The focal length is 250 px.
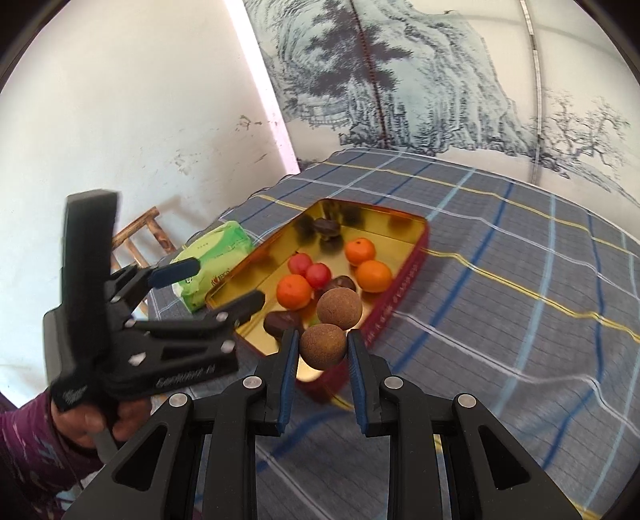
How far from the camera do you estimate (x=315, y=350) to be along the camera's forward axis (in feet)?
0.355

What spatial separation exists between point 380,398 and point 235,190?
112.3cm

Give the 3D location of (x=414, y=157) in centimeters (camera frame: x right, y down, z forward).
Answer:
(24.5, -29.8, 56.4)

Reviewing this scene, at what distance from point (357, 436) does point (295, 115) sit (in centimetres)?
107.7

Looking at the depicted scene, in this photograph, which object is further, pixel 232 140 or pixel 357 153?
pixel 232 140

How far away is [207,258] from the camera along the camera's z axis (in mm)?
315

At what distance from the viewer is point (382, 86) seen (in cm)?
58.0

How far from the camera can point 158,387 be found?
94mm

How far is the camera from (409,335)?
0.229 m

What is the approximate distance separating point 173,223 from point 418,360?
40.78 inches

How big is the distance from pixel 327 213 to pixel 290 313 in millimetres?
189

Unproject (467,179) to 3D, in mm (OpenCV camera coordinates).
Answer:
(313, -195, 432)

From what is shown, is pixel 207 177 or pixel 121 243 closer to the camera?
pixel 121 243

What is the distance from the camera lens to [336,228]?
1.150ft

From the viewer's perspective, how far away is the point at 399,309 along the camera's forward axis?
0.254 meters

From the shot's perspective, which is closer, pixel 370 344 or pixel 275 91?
pixel 370 344

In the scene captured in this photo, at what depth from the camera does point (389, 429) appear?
63 millimetres
